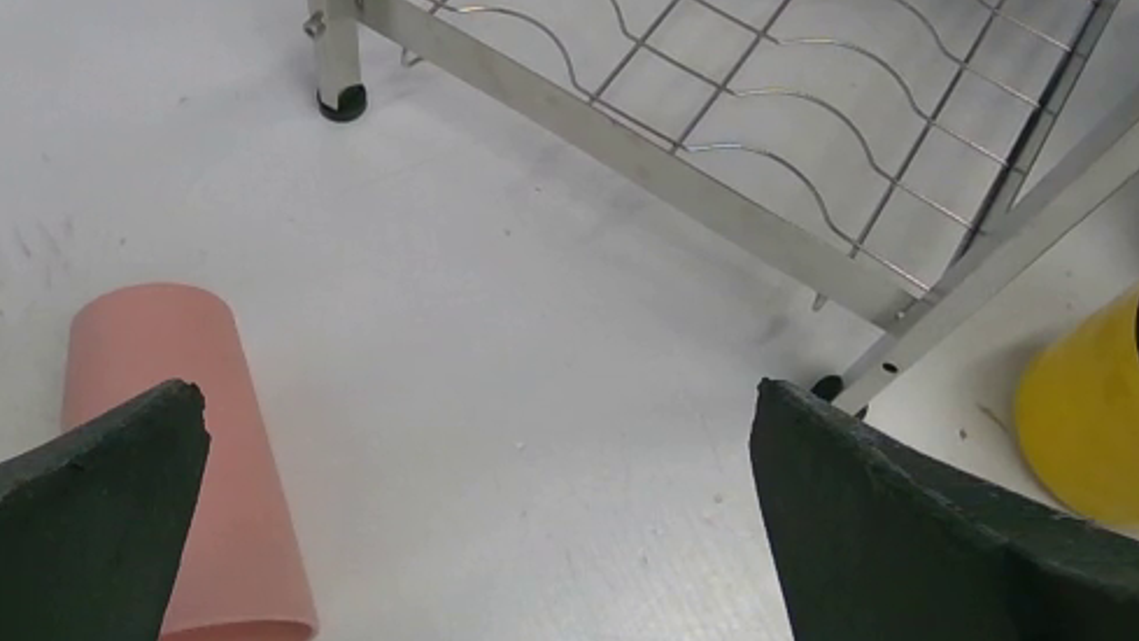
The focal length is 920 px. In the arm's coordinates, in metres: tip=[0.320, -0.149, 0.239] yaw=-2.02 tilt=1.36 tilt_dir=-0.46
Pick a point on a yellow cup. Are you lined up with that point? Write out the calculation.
Yellow cup: at (1123, 399)
Where the gripper would land if lowered vertically: (456, 601)
Error right in the image: about 0.227 m
Error up in the image: about 0.059 m
Image right, in the arm's axes = (cos(yaw), sin(yaw)) = (cos(-2.02), sin(-2.02)) = (-0.434, -0.901)
Image up, in the arm's axes = (-sin(yaw), cos(yaw)) = (0.901, -0.434)
Move = error right * image right + error up * image up = 0.227 * (-0.434, -0.901) + 0.059 * (0.901, -0.434) = (-0.045, -0.230) m
New position = tip + move = (0.320, -0.149) + (-0.045, -0.230) = (0.275, -0.379) m
Length of the move = sqrt((-0.045)^2 + (-0.230)^2) = 0.234 m
Lined up (within 0.02 m)? 0.234 >= 0.02, so no
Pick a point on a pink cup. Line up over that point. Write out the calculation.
Pink cup: at (238, 614)
Where the gripper would land if lowered vertically: (456, 601)
Error right in the image: about -0.064 m
Error up in the image: about -0.017 m
Image right, in the arm's axes = (cos(yaw), sin(yaw)) = (cos(-2.02), sin(-2.02)) = (-0.434, -0.901)
Image up, in the arm's axes = (-sin(yaw), cos(yaw)) = (0.901, -0.434)
Move = error right * image right + error up * image up = -0.064 * (-0.434, -0.901) + (-0.017) * (0.901, -0.434) = (0.012, 0.065) m
New position = tip + move = (0.320, -0.149) + (0.012, 0.065) = (0.332, -0.084) m
Length of the move = sqrt(0.012^2 + 0.065^2) = 0.066 m
Lined up to begin with (within 0.02 m)? 0.066 >= 0.02, so no
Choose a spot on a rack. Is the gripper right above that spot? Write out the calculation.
Rack: at (830, 54)
Where the gripper would land if lowered vertically: (456, 601)
Error right in the image: about 0.182 m
Error up in the image: about 0.267 m
Image right, in the arm's axes = (cos(yaw), sin(yaw)) = (cos(-2.02), sin(-2.02)) = (-0.434, -0.901)
Image up, in the arm's axes = (-sin(yaw), cos(yaw)) = (0.901, -0.434)
Move = error right * image right + error up * image up = 0.182 * (-0.434, -0.901) + 0.267 * (0.901, -0.434) = (0.162, -0.280) m
New position = tip + move = (0.320, -0.149) + (0.162, -0.280) = (0.482, -0.429) m
Length of the move = sqrt(0.162^2 + (-0.280)^2) = 0.323 m
Lined up (within 0.02 m)? 0.323 >= 0.02, so no
